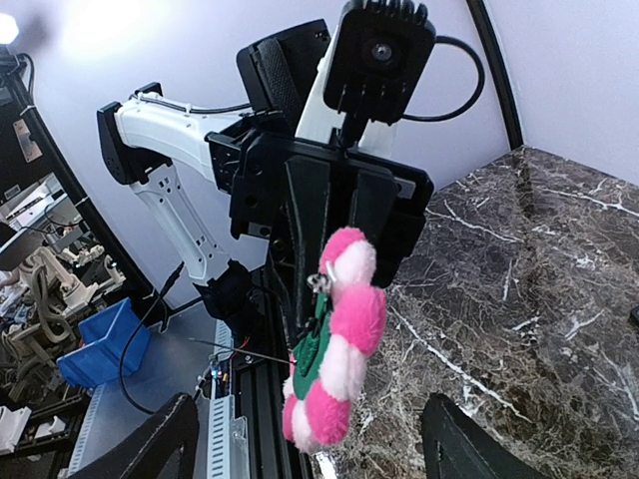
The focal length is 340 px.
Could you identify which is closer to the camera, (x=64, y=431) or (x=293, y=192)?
(x=293, y=192)

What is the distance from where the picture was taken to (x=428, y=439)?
8.7cm

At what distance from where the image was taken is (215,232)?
2.422 feet

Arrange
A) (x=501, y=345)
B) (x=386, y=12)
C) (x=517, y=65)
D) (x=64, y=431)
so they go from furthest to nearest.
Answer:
(x=517, y=65) → (x=64, y=431) → (x=501, y=345) → (x=386, y=12)

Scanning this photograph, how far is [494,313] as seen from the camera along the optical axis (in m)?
0.408

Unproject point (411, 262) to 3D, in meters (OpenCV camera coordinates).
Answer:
(0.177, 0.040, 0.579)

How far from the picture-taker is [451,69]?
687 mm

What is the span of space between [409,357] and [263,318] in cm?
29.1

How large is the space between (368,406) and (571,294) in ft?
1.006

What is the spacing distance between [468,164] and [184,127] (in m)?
0.709

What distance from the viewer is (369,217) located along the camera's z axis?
14.1 cm

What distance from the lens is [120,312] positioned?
2.224ft

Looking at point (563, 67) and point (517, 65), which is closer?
point (563, 67)

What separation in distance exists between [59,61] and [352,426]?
0.851m

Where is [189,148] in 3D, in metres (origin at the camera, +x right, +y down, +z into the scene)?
(-0.119, -0.090, 0.314)

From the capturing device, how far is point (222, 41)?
57.9 cm

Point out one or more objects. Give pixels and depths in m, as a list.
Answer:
- brooch (336,351): 0.081 m

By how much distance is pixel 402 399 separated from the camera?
37.1cm
